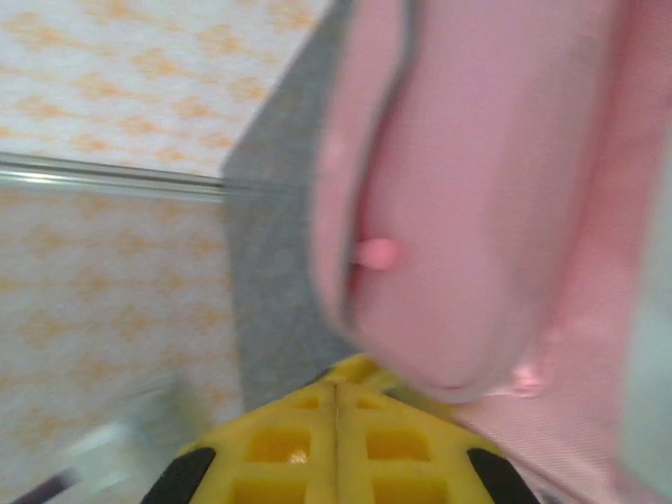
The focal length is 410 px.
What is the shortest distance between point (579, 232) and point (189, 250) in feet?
2.420

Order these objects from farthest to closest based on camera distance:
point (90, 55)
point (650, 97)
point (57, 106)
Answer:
point (57, 106) → point (90, 55) → point (650, 97)

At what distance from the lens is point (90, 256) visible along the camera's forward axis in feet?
2.255

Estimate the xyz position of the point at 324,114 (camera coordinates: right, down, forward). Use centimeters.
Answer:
(-1.8, -15.5, 47.5)

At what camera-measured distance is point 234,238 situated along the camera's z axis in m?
0.719

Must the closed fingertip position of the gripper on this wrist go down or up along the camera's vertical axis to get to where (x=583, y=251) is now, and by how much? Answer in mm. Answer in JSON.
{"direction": "up", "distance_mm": 34}

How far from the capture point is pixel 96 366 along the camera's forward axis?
644mm

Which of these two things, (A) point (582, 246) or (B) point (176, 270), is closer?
(A) point (582, 246)

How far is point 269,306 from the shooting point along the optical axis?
0.592m

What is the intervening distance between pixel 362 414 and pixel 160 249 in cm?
75.8

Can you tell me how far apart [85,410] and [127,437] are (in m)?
0.612

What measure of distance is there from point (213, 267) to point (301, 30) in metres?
0.468

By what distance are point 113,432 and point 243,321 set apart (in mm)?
556

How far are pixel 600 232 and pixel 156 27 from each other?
1.676ft

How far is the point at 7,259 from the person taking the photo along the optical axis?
2.047 ft

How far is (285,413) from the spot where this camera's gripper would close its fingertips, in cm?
2.2

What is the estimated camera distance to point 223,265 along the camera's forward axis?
80.9 centimetres

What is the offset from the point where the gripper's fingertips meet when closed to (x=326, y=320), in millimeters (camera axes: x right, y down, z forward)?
(-17, 47, 373)

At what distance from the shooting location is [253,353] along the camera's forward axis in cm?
63.8

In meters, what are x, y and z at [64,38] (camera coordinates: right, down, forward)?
(-0.315, -0.240, 0.464)

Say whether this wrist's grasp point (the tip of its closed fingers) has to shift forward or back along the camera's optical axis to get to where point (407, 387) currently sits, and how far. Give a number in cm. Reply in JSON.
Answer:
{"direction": "forward", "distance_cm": 6.7}

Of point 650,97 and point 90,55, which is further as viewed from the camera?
point 90,55

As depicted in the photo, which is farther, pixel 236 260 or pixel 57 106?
pixel 236 260

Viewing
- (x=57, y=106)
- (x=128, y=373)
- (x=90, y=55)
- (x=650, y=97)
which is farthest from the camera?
(x=128, y=373)

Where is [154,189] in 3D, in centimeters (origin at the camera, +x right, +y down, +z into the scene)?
(-34.8, -11.1, 76.6)

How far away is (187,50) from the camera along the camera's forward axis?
1.666 feet

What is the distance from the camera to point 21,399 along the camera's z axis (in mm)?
584
